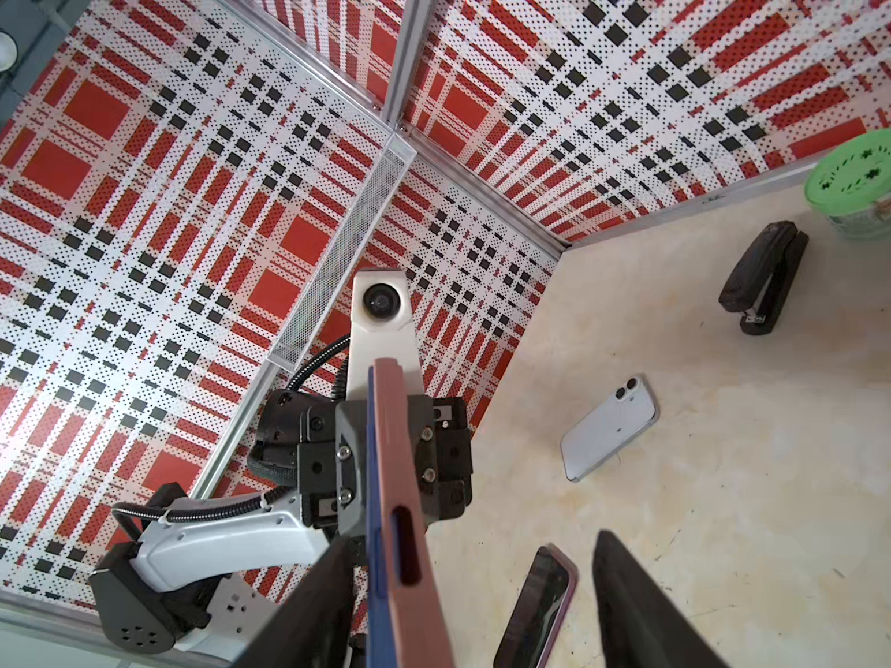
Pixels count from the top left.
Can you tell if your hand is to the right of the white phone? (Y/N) N
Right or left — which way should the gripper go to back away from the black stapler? left
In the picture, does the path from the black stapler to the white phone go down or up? down
